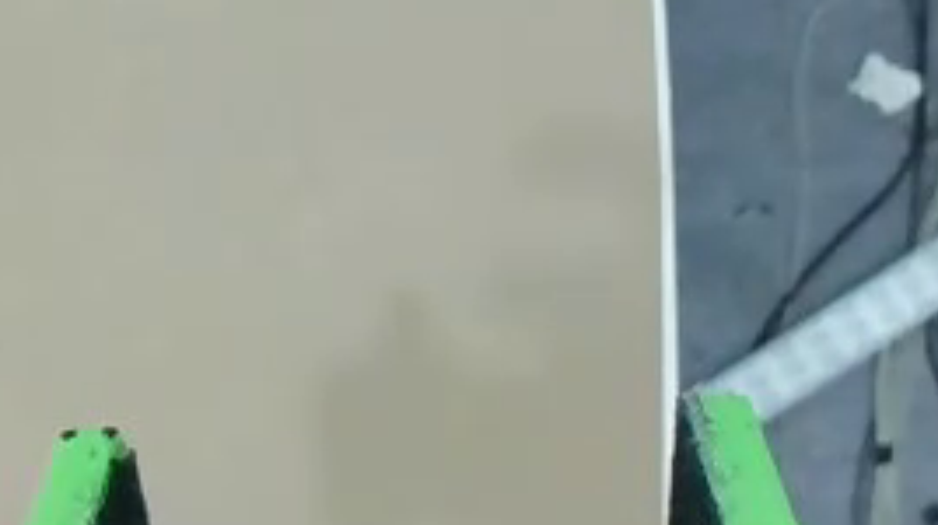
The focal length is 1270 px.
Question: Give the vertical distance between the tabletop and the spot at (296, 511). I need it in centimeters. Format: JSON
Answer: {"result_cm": 0.0}

